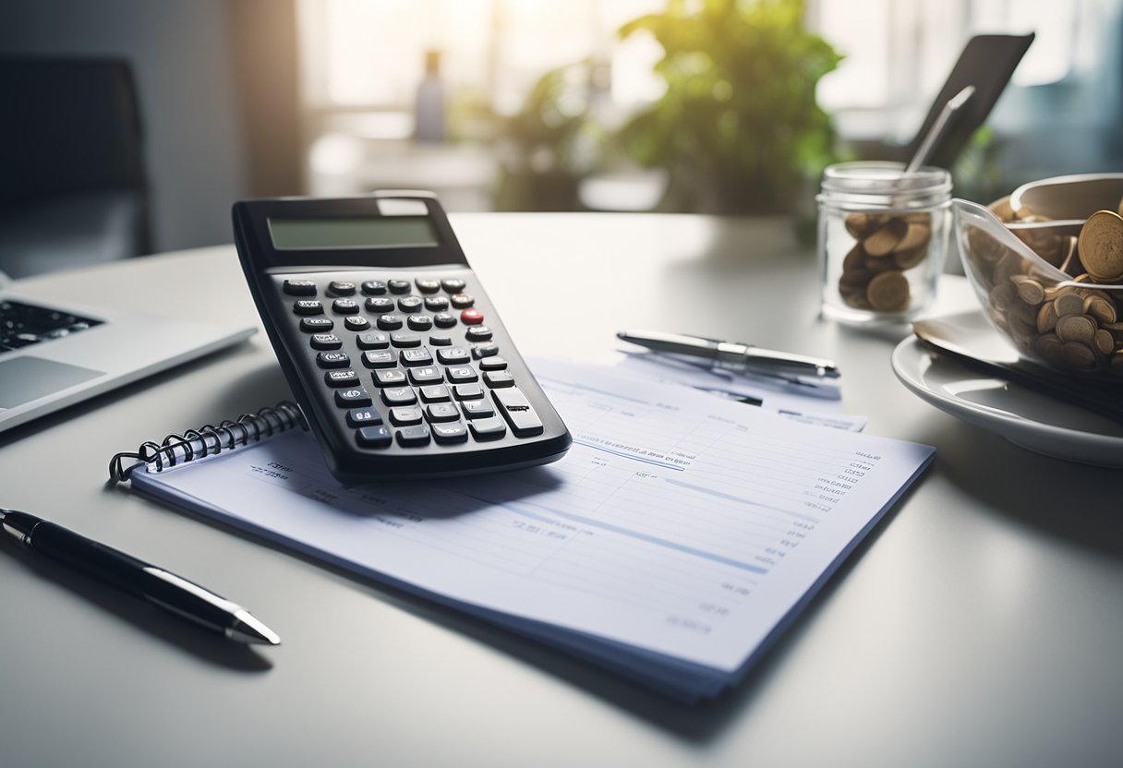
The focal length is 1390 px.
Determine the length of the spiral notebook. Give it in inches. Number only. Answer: 9.8
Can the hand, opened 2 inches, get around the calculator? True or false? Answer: False
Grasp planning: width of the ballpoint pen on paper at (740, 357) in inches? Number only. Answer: 0.5
